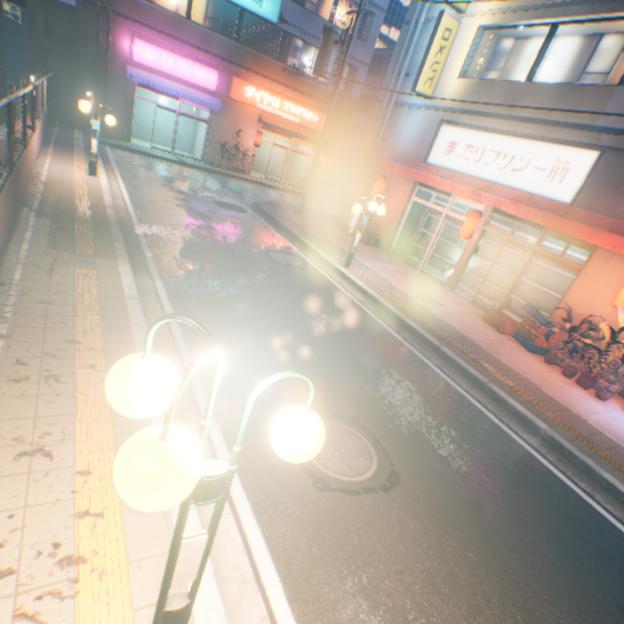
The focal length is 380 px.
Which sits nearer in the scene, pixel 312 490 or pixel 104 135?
pixel 312 490

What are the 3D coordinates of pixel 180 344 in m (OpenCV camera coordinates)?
(-2.09, 0.53, 5.95)

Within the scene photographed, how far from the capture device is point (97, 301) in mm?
5902

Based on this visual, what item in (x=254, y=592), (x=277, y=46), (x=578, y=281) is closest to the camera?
(x=254, y=592)

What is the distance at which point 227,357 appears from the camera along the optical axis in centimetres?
604

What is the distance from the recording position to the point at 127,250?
8652 millimetres

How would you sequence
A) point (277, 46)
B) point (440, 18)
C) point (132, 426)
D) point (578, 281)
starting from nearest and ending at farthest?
point (132, 426) < point (578, 281) < point (440, 18) < point (277, 46)

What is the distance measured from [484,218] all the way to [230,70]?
59.3ft

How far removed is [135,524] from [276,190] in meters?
24.7

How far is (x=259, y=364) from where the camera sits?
6136mm

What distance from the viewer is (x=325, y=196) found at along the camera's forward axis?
29.7 metres

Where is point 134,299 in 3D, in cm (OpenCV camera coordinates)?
(-299, -19, 634)

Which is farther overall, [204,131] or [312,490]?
[204,131]

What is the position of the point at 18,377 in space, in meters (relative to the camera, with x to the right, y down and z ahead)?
(-3.21, 0.72, 4.04)

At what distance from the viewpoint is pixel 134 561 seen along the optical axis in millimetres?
2770

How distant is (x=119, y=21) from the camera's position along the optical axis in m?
19.6

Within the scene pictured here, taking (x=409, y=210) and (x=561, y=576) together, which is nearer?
(x=561, y=576)

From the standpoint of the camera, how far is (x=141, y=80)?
2064 cm

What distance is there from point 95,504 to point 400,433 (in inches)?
160

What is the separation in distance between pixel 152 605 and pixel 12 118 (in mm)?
7616

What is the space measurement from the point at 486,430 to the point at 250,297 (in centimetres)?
541

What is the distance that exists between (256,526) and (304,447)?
7.65 ft

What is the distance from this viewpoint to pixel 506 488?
17.2 feet
